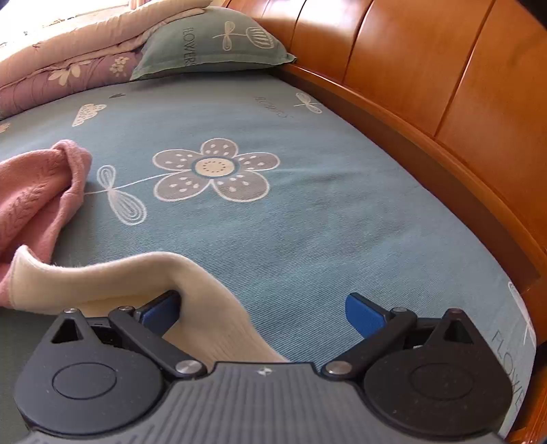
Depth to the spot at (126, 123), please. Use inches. 14.4 in
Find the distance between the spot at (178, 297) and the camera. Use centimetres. 11.8 cm
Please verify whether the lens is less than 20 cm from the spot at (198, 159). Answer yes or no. no
